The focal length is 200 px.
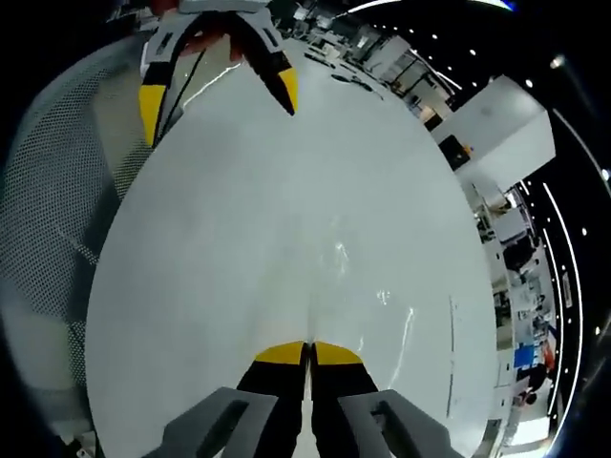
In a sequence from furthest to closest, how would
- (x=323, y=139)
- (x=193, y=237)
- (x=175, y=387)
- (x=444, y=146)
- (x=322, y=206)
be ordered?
(x=444, y=146) > (x=323, y=139) > (x=322, y=206) > (x=193, y=237) > (x=175, y=387)

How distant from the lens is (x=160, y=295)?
138 mm

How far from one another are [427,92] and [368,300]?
6.593 meters

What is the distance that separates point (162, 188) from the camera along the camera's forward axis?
0.553 feet

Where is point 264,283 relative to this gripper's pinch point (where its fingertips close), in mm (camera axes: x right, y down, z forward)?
(-50, -19, 63)

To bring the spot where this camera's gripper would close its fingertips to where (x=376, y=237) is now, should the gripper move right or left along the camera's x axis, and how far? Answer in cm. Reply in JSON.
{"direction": "right", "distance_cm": 9.8}

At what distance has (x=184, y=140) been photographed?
0.652 feet

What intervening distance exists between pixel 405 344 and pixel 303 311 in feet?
0.588

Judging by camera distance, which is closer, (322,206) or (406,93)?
(322,206)

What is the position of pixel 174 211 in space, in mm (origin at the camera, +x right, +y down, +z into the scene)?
(-130, -35, 169)

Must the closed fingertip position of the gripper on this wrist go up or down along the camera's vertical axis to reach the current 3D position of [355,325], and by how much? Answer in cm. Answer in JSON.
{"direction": "down", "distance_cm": 3.9}

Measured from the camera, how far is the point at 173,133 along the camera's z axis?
7.63 inches

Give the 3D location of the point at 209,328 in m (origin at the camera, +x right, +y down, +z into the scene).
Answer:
(-0.082, 0.071, 0.150)

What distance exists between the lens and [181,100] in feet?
0.695

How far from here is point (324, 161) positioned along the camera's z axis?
30.6 cm

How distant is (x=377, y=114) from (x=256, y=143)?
582mm

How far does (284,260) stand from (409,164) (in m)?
0.524

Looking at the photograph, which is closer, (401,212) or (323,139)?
(323,139)

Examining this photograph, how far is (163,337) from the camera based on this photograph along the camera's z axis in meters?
0.126

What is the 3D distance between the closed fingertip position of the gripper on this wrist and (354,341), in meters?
0.112

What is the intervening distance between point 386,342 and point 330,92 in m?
0.647

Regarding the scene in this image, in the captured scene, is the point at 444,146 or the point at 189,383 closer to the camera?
the point at 189,383

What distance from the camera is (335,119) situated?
0.398 m

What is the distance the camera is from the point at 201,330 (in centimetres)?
14.6

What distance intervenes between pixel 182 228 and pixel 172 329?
9.4 centimetres

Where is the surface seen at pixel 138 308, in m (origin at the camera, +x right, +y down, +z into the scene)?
(-0.142, 0.053, 0.123)

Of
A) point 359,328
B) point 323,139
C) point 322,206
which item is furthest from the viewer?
point 323,139
